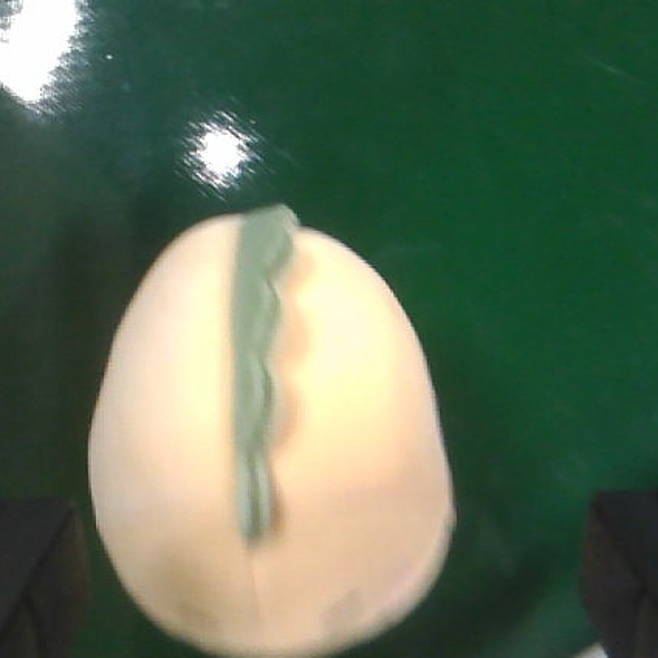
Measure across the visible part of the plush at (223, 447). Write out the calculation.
Actual span ≈ 6.9 cm
Edge pixels: (89, 474), (435, 405)
Span in the image = sqrt((435 - 89)^2 + (474 - 405)^2) = 353 px
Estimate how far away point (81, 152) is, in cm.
21.4
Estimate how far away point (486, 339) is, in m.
0.212
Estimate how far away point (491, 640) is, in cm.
19.4
